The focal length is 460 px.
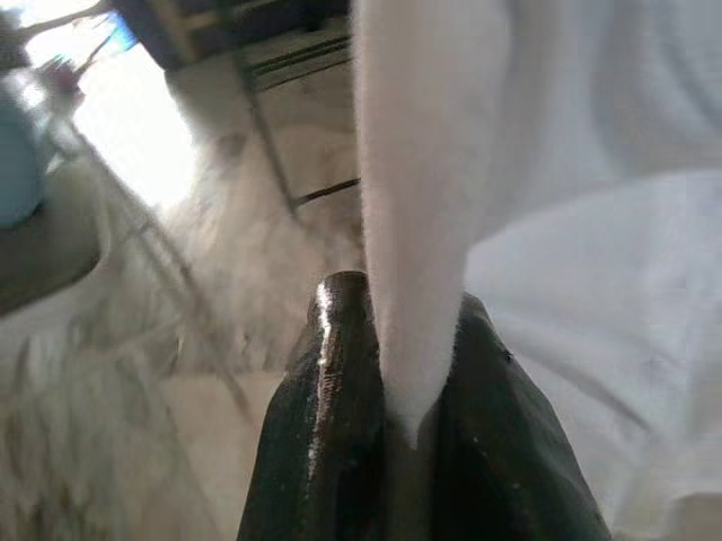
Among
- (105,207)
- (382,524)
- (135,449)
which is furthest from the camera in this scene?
(135,449)

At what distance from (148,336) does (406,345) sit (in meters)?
1.060

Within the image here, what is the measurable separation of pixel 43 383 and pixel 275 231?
60.1cm

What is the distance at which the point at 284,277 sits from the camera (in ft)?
3.391

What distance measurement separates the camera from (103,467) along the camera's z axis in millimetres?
846

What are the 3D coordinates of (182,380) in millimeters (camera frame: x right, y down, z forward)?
(-368, 221, 915)

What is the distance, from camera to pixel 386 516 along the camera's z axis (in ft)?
0.194

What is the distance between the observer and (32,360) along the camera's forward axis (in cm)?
101.0

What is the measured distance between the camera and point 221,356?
93.2 centimetres

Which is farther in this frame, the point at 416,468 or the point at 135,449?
the point at 135,449

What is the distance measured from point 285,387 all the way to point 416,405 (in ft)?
0.059

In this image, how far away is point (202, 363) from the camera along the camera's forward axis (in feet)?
3.056

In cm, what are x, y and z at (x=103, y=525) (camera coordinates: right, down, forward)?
(-46.1, 45.1, 79.8)

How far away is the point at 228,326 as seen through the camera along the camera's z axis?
0.978 meters

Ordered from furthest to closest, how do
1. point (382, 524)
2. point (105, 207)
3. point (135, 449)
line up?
point (135, 449) > point (105, 207) > point (382, 524)

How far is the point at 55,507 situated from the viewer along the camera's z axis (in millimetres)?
821

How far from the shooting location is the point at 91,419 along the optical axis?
896 mm

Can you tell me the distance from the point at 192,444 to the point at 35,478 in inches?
12.04

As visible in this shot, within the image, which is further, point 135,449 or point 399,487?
point 135,449

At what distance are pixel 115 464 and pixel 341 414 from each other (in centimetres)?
97.7

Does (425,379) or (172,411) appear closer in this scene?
(425,379)

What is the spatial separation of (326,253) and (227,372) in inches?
13.49

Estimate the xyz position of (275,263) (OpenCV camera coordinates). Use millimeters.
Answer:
(-207, -18, 1067)
